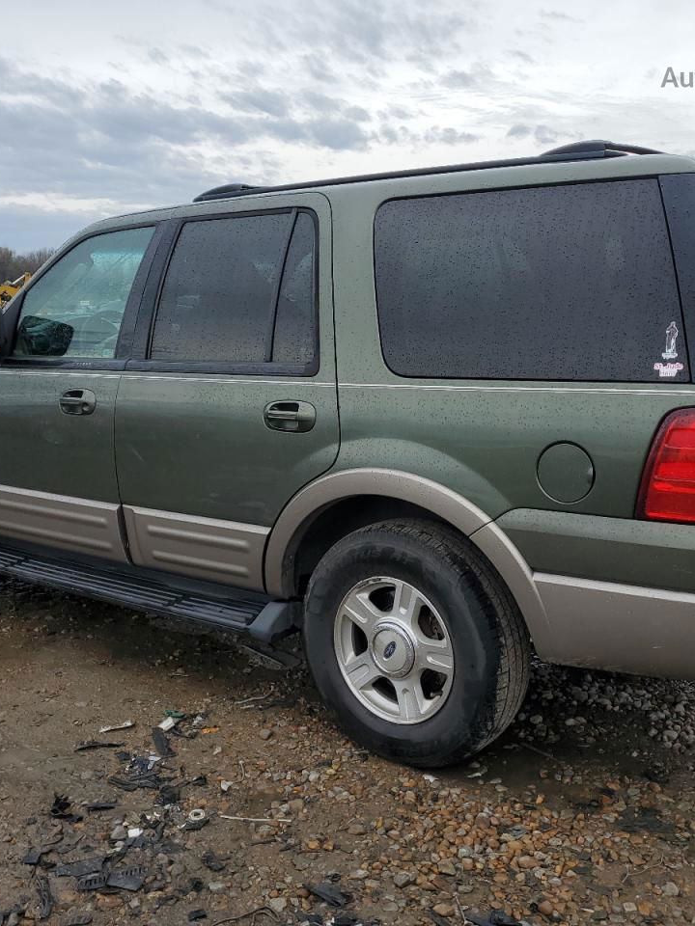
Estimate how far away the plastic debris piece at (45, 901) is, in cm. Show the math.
Endpoints: (43, 876), (48, 918)
Physical size ~ 11.8 cm
Size in pixels = sqrt((48 - 43)**2 + (918 - 876)**2) = 42 px
Focal length ~ 950 px
Depth = focal length * physical size / size in pixels = 950 * 11.8 / 42 = 266.9 cm
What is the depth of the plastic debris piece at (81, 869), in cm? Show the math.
Endpoints: (54, 873), (103, 862)
Physical size ~ 14.5 cm
Size in pixels = sqrt((103 - 54)**2 + (873 - 862)**2) = 50 px
Depth = focal length * physical size / size in pixels = 950 * 14.5 / 50 = 275.5 cm
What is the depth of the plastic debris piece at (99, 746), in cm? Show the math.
Endpoints: (75, 747), (124, 743)
Physical size ~ 17.9 cm
Size in pixels = sqrt((124 - 75)**2 + (747 - 743)**2) = 49 px
Depth = focal length * physical size / size in pixels = 950 * 17.9 / 49 = 347.0 cm
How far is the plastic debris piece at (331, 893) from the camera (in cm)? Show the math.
Endpoints: (305, 883), (347, 905)
Physical size ~ 12.9 cm
Size in pixels = sqrt((347 - 305)**2 + (905 - 883)**2) = 47 px
Depth = focal length * physical size / size in pixels = 950 * 12.9 / 47 = 260.7 cm
